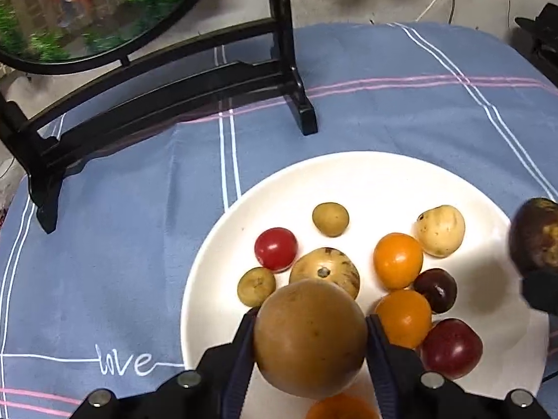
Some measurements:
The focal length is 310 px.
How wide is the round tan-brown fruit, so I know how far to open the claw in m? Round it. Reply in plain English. For the round tan-brown fruit, the width is 0.04m.
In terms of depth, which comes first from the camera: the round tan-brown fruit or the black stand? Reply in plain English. Of the round tan-brown fruit and the black stand, the one in front from the camera's view is the round tan-brown fruit.
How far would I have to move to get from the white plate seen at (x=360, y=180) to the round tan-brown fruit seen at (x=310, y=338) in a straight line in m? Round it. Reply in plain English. As the crow flies, the white plate to the round tan-brown fruit is 0.17m.
